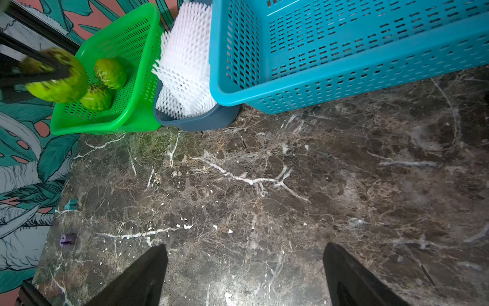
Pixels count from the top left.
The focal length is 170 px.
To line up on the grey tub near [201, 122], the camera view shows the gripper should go up.
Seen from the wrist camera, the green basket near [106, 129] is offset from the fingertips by 0.254 m to the left.
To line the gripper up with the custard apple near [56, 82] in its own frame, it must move 0.066 m up.
